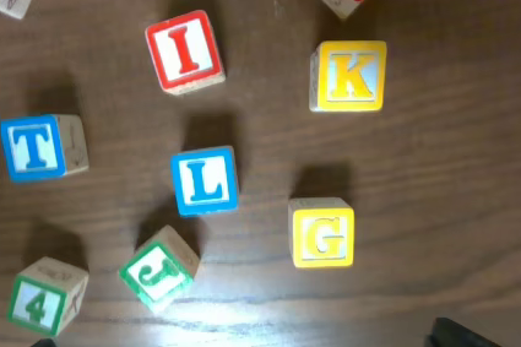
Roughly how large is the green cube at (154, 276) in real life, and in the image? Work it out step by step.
Actual size ≈ 3.9 cm
Edges: (135, 294), (188, 246)
Size in pixels = √((188 − 135)² + (294 − 246)²) = 72 px
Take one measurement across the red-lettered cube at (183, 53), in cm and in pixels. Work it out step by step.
Actual size ≈ 3.0 cm
Edges: (153, 62), (216, 44)
Size in pixels = √((216 − 153)² + (62 − 44)²) = 66 px
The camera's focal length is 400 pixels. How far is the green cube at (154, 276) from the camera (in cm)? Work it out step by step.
Distance from the camera = focal length × actual size / size in pixels = 400 × 3.9 / 72 = 21.7 cm
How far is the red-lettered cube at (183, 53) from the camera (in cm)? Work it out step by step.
Distance from the camera = focal length × actual size / size in pixels = 400 × 3.0 / 66 = 18.2 cm
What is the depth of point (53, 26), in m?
0.21
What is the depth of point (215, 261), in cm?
23.8
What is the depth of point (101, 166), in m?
0.23
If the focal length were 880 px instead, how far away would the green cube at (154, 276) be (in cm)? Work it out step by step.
Distance from the camera = focal length × actual size / size in pixels = 880 × 3.9 / 72 = 47.7 cm
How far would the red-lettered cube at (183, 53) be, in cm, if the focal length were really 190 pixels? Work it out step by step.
Distance from the camera = focal length × actual size / size in pixels = 190 × 3.0 / 66 = 8.6 cm
